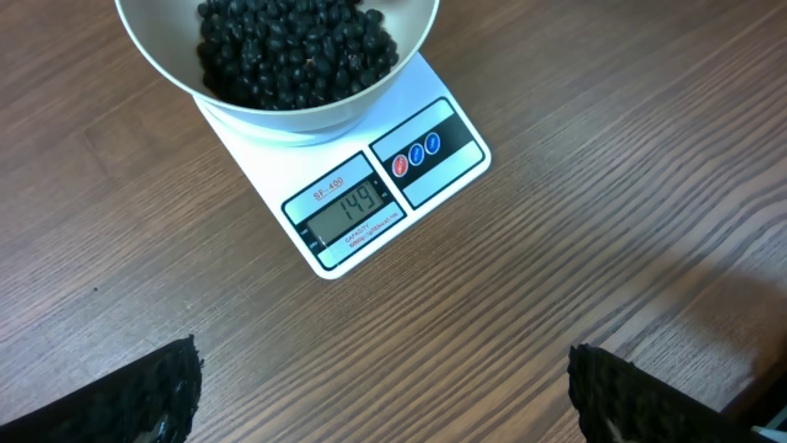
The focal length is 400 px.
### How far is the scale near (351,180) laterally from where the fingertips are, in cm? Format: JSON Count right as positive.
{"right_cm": -3.0}

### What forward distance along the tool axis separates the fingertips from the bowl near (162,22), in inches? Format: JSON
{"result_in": 7.0}

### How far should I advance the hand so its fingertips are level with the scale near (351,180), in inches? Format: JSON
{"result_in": 7.4}

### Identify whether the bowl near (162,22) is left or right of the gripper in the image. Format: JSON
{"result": "left"}

